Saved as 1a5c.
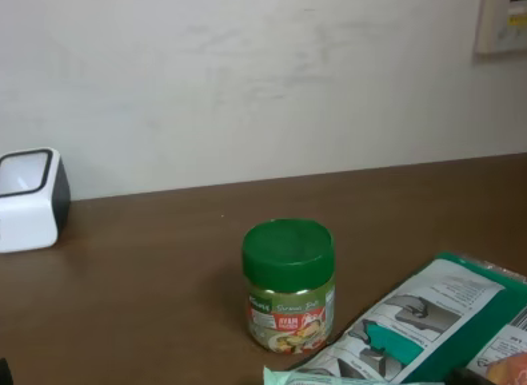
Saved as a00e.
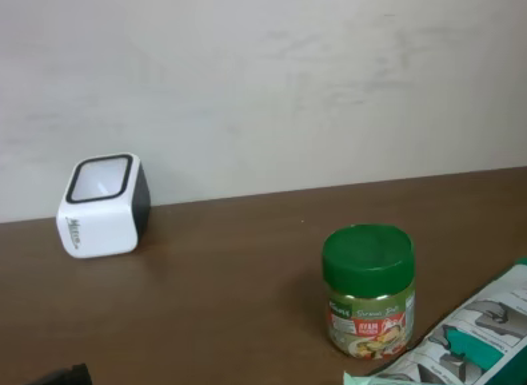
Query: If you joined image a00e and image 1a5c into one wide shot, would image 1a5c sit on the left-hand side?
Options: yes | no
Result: no
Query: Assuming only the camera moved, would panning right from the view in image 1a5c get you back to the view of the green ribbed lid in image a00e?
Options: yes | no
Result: no
